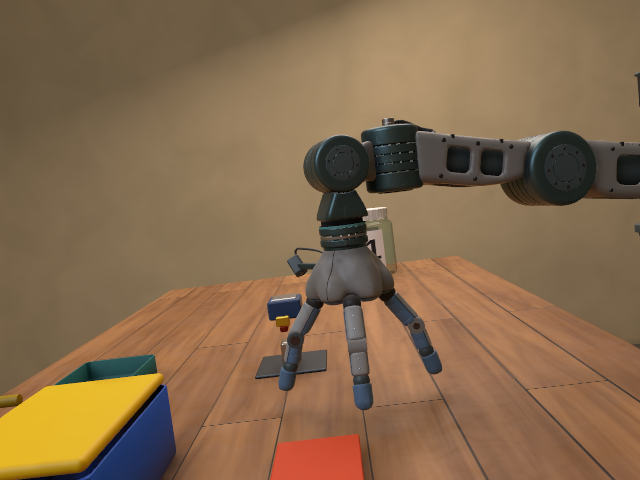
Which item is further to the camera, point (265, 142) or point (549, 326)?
point (265, 142)

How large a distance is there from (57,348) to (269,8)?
226.4 cm

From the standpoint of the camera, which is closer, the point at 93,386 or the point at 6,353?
the point at 93,386

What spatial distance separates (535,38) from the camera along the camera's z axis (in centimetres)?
320.4

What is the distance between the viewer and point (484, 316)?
3.633ft

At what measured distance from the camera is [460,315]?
3.736ft

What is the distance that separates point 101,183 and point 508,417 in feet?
10.083

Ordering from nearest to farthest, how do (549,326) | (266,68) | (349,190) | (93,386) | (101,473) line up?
(101,473) → (93,386) → (349,190) → (549,326) → (266,68)

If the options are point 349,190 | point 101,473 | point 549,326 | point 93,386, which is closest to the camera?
point 101,473

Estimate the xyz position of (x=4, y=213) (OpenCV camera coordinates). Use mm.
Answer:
(-1786, -150, 3339)

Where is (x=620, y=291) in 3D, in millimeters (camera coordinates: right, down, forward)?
(1686, 289, 3309)

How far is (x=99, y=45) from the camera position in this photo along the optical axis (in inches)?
128.00

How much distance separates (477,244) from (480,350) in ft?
8.171

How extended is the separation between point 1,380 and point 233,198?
1.722m

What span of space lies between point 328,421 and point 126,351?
633 mm

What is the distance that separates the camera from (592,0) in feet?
10.440

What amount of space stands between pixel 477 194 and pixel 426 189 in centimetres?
28.4

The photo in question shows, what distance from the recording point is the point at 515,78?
126.91 inches

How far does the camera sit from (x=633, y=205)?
326.8cm

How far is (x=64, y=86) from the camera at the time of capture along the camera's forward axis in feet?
10.739

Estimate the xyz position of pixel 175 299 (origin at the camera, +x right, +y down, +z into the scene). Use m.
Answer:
(-0.441, 0.181, 1.799)

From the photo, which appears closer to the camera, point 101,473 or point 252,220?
point 101,473

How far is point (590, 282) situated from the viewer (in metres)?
3.308
